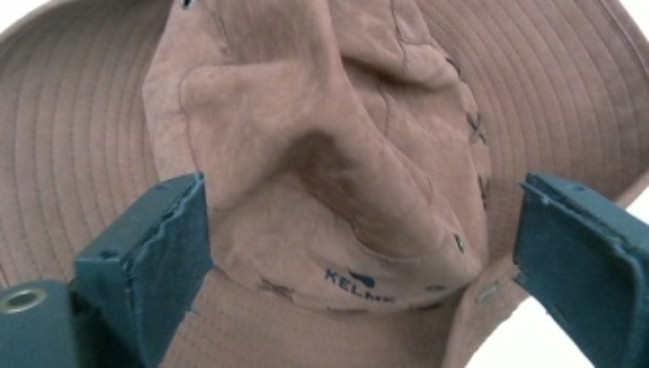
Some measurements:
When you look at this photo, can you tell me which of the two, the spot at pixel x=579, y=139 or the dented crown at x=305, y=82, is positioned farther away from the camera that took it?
spot at pixel x=579, y=139
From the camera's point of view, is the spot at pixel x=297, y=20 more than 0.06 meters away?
Yes.
